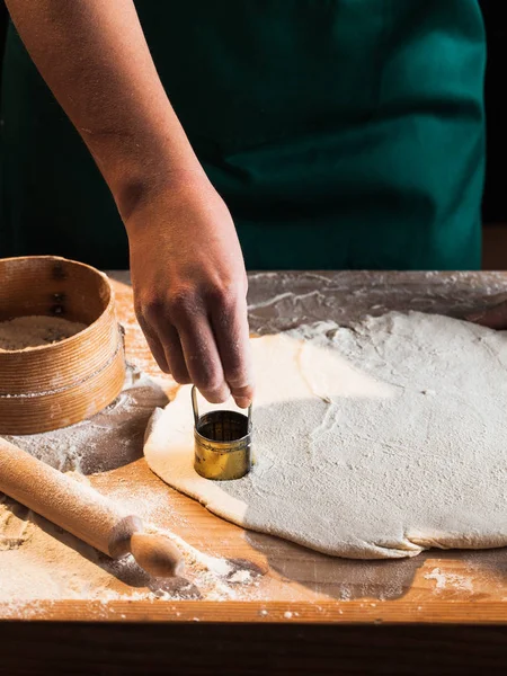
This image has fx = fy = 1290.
How much distance separates the camera from the metal cookie cutter at (222,443)?
92.4 centimeters
How far apart, point to point, are the metal cookie cutter at (222,443) and point (202,353)?
7.9 centimeters
dist point (177,181) to point (407,543)?
29.9 centimeters
Say whether point (177,181) is located less than 65 centimeters from the camera that shot this. True or false?
false
I'd like the distance from the camera to point (407,543).
87.4 centimeters
Does the gap between the lens and point (202,353) exceed 39 centimeters? True or false?
true
Please report the distance between the lens and point (41,34).
94.2 centimeters
